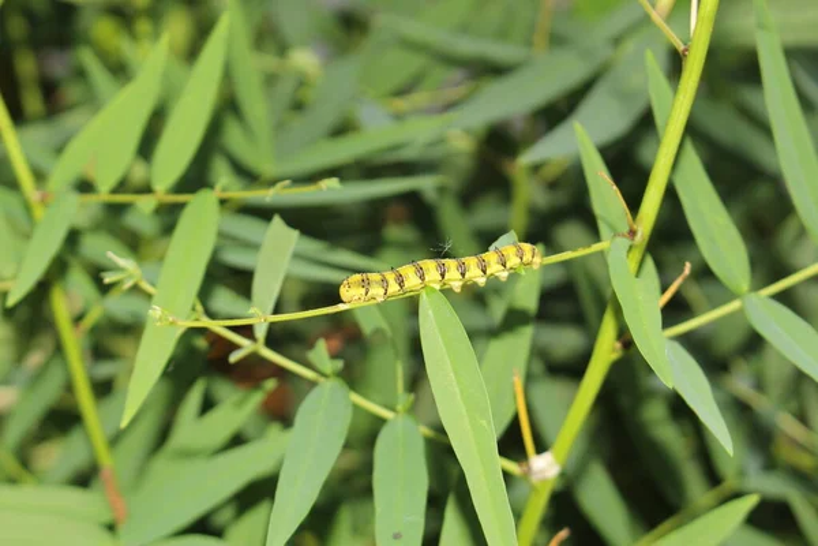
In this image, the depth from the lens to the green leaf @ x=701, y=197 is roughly 26 cm.
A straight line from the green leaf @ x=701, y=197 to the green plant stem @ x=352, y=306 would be 7 cm long.
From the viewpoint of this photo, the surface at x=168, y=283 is 25 cm away.
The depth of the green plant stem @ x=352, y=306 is 22 cm.
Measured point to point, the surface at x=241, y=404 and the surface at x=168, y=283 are 4 cm apart.
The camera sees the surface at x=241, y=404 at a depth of 28 cm.
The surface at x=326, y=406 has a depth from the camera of 24 cm.
